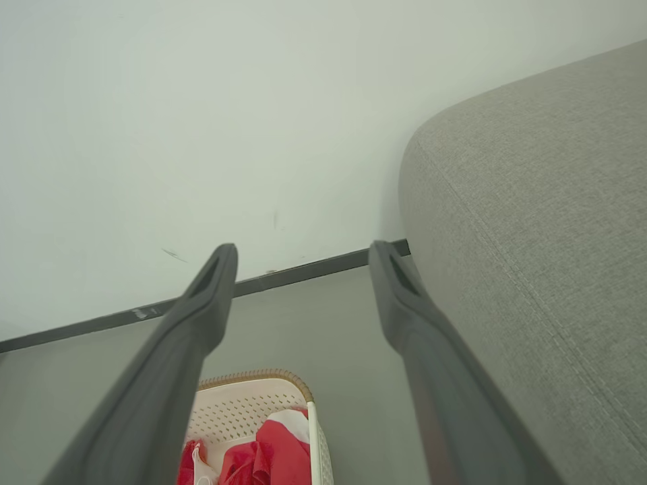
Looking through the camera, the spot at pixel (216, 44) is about 48 cm away.
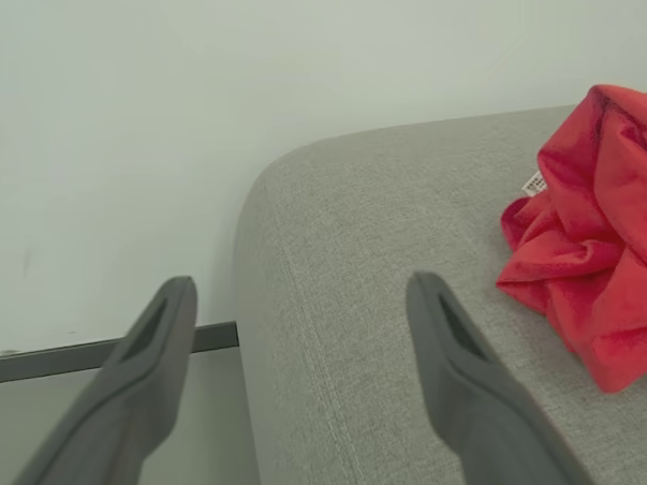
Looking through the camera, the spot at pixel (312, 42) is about 53 cm away.
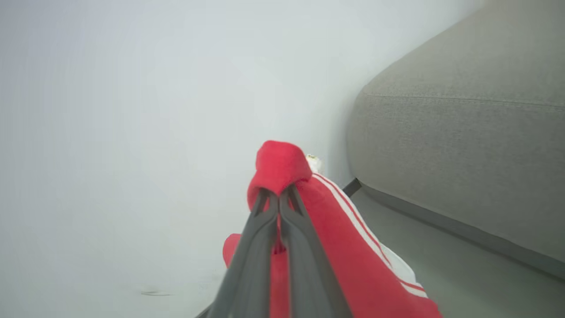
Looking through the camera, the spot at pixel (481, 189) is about 32 cm away.
